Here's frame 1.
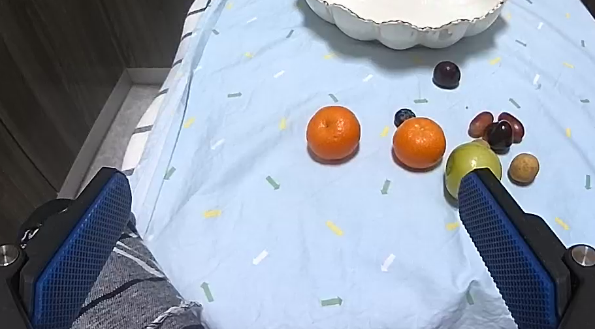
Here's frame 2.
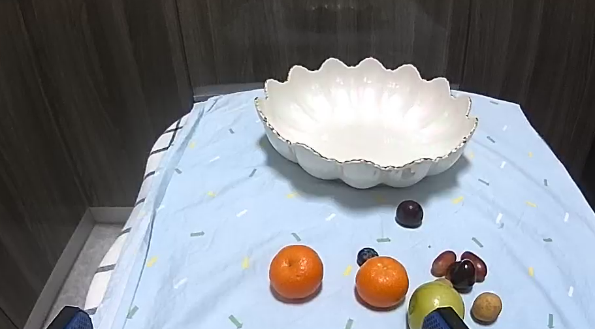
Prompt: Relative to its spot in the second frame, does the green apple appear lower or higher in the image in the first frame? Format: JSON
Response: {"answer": "higher"}

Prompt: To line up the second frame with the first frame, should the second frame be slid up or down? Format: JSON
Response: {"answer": "up"}

